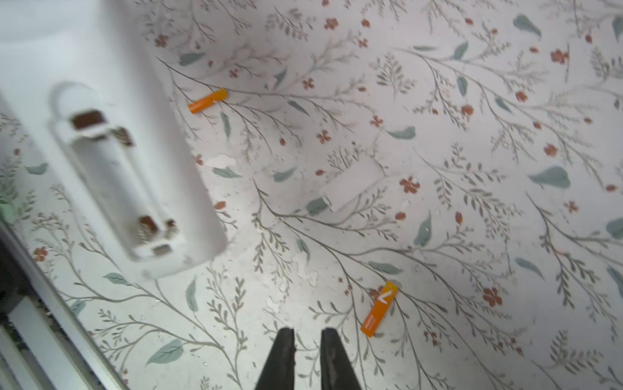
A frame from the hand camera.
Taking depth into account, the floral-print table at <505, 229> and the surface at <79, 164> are 287 mm apart.
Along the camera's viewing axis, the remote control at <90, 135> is 96 mm out.
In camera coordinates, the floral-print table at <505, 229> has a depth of 227 mm.
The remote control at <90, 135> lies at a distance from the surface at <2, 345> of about 281 mm.
